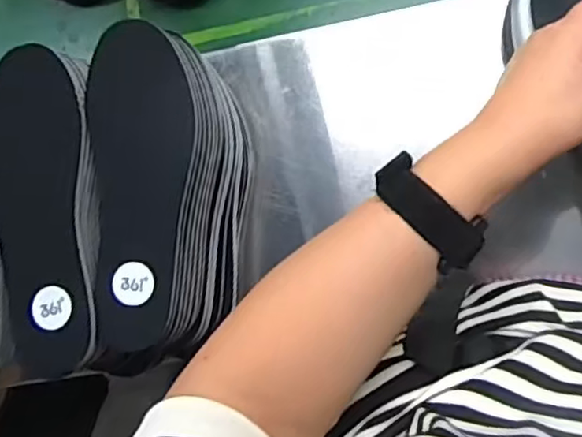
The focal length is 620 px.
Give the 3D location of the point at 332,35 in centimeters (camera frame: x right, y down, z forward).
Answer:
(3.3, -14.1, 45.6)

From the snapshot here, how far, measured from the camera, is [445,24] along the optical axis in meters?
0.428

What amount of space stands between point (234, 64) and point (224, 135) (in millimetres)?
81

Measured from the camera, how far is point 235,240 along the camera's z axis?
476mm

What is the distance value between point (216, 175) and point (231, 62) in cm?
10.6

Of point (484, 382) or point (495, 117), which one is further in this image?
point (495, 117)

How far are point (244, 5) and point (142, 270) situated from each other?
239 mm

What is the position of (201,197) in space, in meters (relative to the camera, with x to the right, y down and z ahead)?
(-0.058, -0.016, 0.421)

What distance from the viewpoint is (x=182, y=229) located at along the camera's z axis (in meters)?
0.409

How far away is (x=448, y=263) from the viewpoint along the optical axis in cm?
31.4

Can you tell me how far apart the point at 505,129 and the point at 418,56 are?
0.162 m

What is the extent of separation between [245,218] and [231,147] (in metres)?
0.066

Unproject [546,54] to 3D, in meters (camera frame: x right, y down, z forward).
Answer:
(0.134, -0.086, 0.302)

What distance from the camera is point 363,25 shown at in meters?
0.445

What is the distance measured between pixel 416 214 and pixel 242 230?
214 millimetres

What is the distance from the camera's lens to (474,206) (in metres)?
0.303

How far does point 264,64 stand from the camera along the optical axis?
0.476m

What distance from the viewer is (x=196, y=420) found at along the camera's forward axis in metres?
0.288

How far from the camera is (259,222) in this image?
1.661 feet
